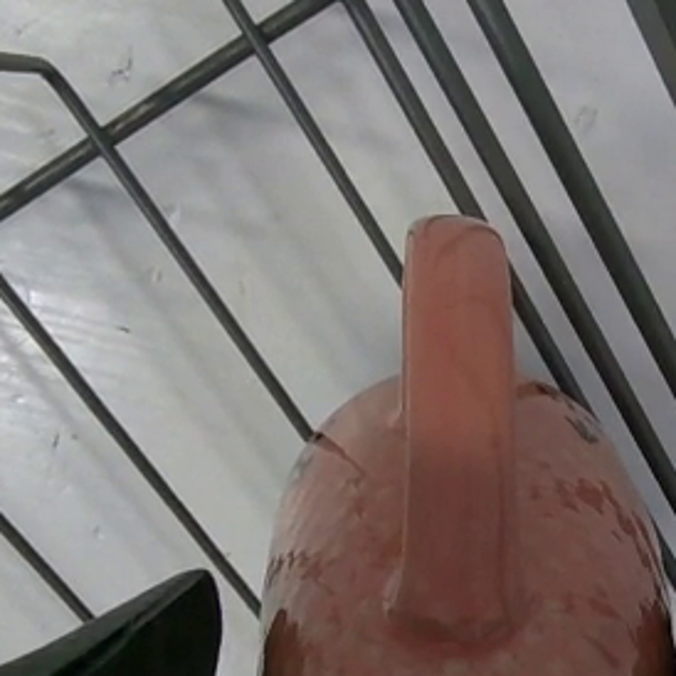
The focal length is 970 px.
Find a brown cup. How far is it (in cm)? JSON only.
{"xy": [472, 667], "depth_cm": 10.5}
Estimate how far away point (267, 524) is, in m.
0.21
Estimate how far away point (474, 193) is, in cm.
18.7
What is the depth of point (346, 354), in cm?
19.9
